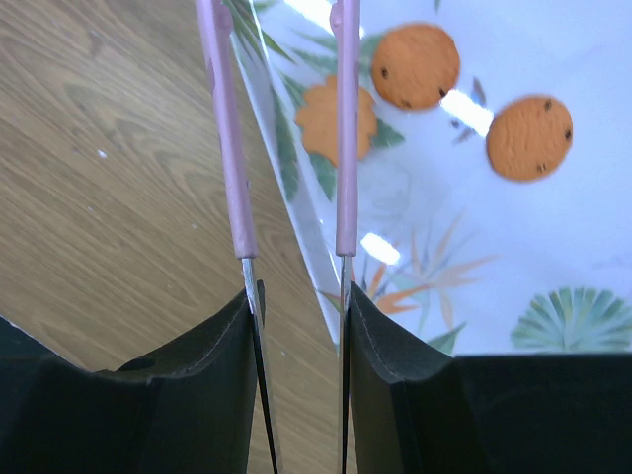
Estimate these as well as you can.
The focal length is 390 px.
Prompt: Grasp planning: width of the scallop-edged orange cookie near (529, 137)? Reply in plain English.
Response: 1.6 inches wide.

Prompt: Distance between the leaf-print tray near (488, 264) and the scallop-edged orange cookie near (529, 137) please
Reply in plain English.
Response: The distance is about 2.9 inches.

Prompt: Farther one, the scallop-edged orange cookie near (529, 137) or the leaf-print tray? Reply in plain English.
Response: It would be the leaf-print tray.

